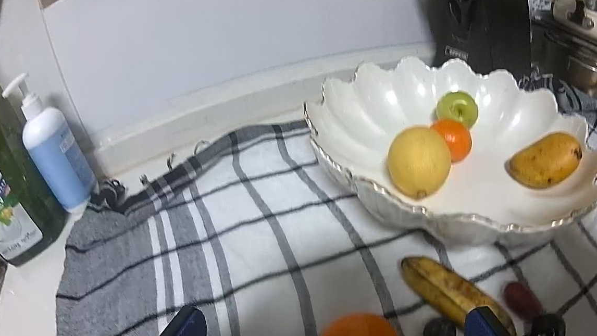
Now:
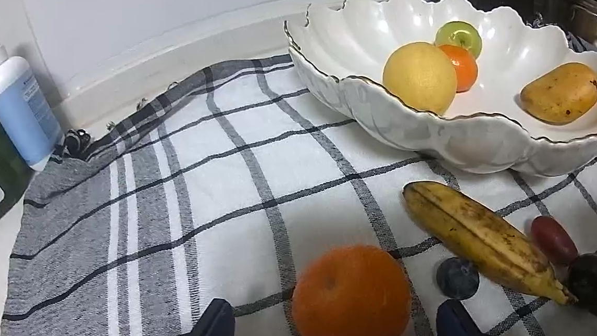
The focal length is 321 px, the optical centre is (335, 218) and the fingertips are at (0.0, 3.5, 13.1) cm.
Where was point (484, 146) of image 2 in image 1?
[463, 234]
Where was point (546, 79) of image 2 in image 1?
[532, 149]
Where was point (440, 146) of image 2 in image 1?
[431, 229]
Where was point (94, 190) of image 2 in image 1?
[135, 243]
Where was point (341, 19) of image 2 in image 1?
[353, 92]
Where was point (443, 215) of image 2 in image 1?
[429, 285]
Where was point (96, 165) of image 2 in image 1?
[135, 219]
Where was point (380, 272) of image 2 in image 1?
[379, 334]
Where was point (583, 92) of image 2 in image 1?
[564, 162]
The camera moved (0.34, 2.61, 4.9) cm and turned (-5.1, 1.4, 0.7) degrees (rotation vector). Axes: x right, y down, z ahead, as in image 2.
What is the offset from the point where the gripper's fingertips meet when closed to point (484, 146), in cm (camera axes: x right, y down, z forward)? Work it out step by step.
Match in image 1: (463, 234)
Lens distortion: too large to triangulate
Depth: about 13.7 cm
Right of the camera: about 7.1 cm
Down from the camera: about -3.4 cm
Offset = (right, down, depth) - fingertips = (7.1, -3.4, 13.7) - (0.0, 3.5, 13.1) = (7.1, -6.9, 0.6) cm
Would the fingertips close on that exact spot? no
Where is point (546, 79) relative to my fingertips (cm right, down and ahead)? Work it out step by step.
Match in image 1: (532, 149)
Lens distortion: too large to triangulate
Depth: about 20.7 cm
Right of the camera: about 17.6 cm
Down from the camera: about -11.6 cm
Offset = (right, down, depth) - fingertips = (17.6, -11.6, 20.7) - (0.0, 3.5, 13.1) = (17.6, -15.1, 7.6) cm
Would the fingertips close on that exact spot? no
